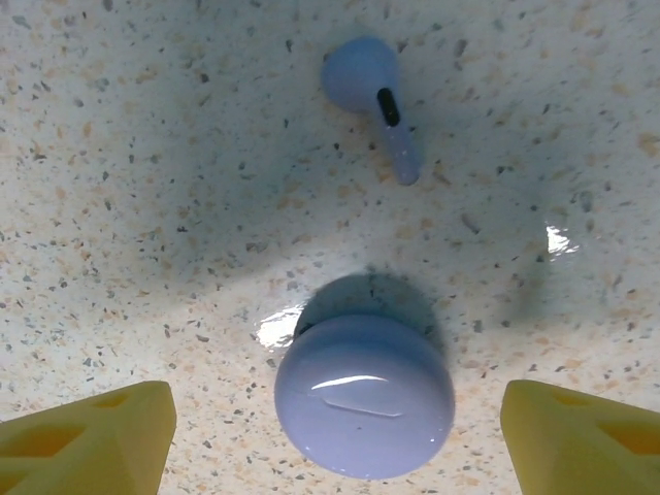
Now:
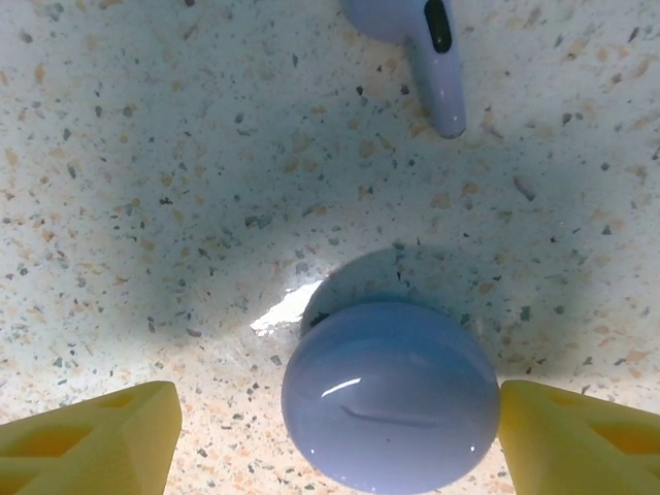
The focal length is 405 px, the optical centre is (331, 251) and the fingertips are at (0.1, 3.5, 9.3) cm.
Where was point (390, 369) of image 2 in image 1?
[366, 368]
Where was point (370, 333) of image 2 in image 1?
[347, 340]
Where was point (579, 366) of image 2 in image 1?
[525, 372]
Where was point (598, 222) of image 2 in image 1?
[532, 251]
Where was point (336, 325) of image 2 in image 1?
[321, 332]
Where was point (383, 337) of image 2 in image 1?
[357, 343]
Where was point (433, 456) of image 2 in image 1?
[399, 444]
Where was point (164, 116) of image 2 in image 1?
[182, 163]
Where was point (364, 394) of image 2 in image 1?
[343, 389]
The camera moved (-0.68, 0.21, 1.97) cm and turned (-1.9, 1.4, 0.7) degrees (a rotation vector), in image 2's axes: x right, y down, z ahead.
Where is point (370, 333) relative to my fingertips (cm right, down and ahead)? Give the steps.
Same point in image 1: (347, 340)
Lens distortion: small
Corrected for the turn = (347, 340) rotated by (1.9, -1.4, -0.7) degrees = (338, 326)
Parallax in x = 338 − 370 = -32 px
Pixels from centre = 338 − 331 = 7 px
Depth = (focal length × move right − pixels from centre × move ahead) ÷ parallax = (405 × (-0.68) − 7 × 1.97) ÷ (-32) = (-275.4 − 13.79) ÷ (-32) = -289.19 ÷ (-32) = 9.0 cm
Right of the camera = (x − centre x) × depth ÷ focal length = (370 − 331) × 9.0 ÷ 405 = 0.9 cm
Down from the camera = (y − centre y) × depth ÷ focal length = (333 − 251) × 9.0 ÷ 405 = 1.8 cm
From the fingertips = (right, down, depth) − fingertips = (0.9, 1.8, 9.0) − (0.1, 3.5, 9.3) = (0.8, -1.7, -0.3) cm
Would closing now pinch that exact spot? maybe
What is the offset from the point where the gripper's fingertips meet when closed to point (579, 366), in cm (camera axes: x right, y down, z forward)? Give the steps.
Same point in image 1: (525, 372)
Lens distortion: small
Corrected for the turn = (525, 372) rotated by (1.9, -1.4, -0.7) degrees = (513, 354)
Parallax in x = 513 − 579 = -66 px
Pixels from centre = 513 − 331 = 182 px
Depth = (focal length × move right − pixels from centre × move ahead) ÷ parallax = (405 × (-0.68) − 182 × 1.97) ÷ (-66) = (-275.4 − 358.54) ÷ (-66) = -633.94 ÷ (-66) = 9.6 cm
Right of the camera = (x − centre x) × depth ÷ focal length = (579 − 331) × 9.6 ÷ 405 = 5.9 cm
Down from the camera = (y − centre y) × depth ÷ focal length = (366 − 251) × 9.6 ÷ 405 = 2.7 cm
From the fingertips = (right, down, depth) − fingertips = (5.9, 2.7, 9.6) − (0.1, 3.5, 9.3) = (5.8, -0.8, 0.3) cm
Would closing now pinch that exact spot? no
